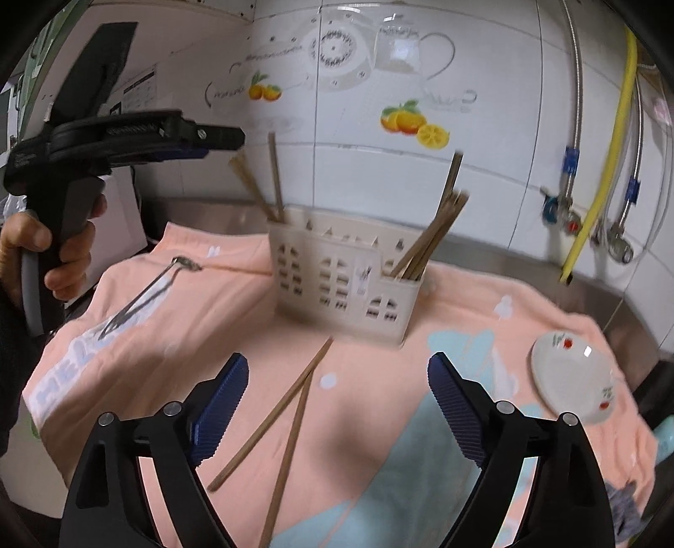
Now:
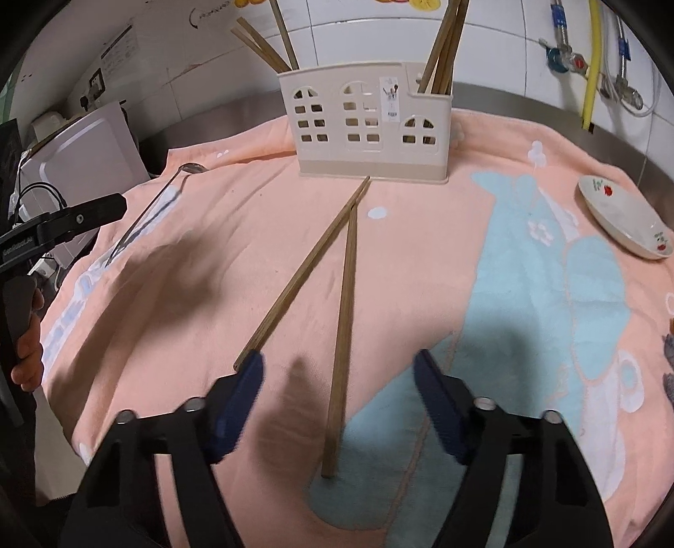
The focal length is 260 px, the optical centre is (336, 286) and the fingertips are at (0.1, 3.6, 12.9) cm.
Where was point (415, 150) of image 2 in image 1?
[377, 322]
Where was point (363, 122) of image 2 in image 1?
[335, 291]
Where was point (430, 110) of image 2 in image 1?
[396, 293]
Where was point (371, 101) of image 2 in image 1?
[345, 276]
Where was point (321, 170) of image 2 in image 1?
[293, 317]
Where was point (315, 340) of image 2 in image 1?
[261, 485]
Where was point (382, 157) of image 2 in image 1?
[346, 321]
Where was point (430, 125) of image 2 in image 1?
[394, 304]
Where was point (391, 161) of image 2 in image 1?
[354, 325]
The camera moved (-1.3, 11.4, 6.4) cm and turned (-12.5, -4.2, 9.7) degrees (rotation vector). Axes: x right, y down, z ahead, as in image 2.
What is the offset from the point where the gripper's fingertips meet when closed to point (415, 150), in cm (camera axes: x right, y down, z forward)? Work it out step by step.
In image 1: (377, 322)
Lens distortion: too large to triangulate
Depth by eye ~ 24.6 cm
Right of the camera ~ 8.7 cm
Down from the camera ~ -14.9 cm
From the fingertips = (right, down, depth) - fingertips = (8.7, -14.9, 24.6) - (0.1, 3.6, 12.9) = (8.6, -18.5, 11.7) cm
Would the fingertips close on that exact spot? no
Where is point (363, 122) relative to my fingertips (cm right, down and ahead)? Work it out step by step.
In image 1: (335, 291)
Lens distortion: too large to triangulate
Depth by eye ~ 23.7 cm
Right of the camera ~ 2.9 cm
Down from the camera ~ -17.6 cm
From the fingertips = (right, down, depth) - fingertips = (2.9, -17.6, 23.7) - (0.1, 3.6, 12.9) = (2.8, -21.2, 10.8) cm
Would the fingertips close on that exact spot? no
